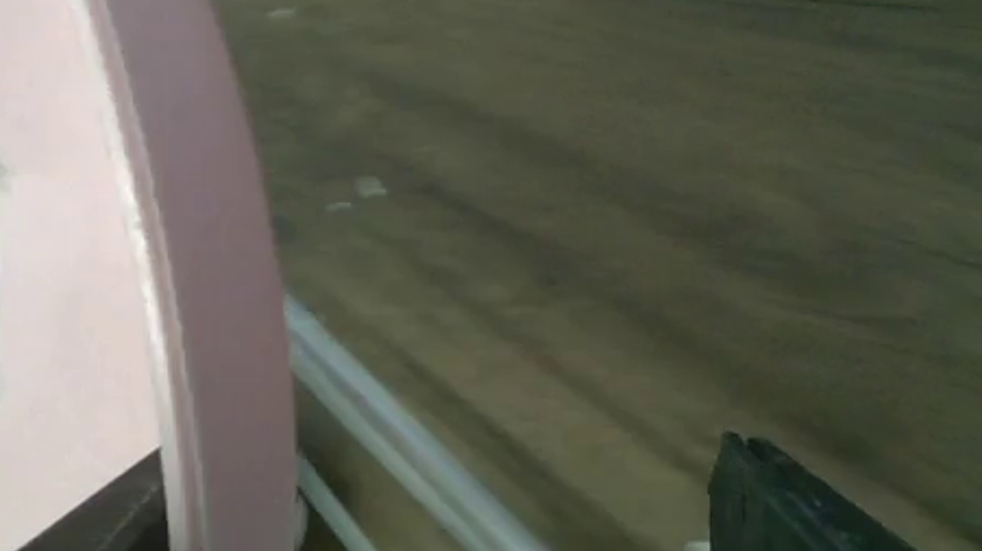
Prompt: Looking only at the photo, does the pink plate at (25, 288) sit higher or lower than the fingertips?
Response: Higher.

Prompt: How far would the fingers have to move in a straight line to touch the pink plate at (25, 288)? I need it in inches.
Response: About 2.8 in.

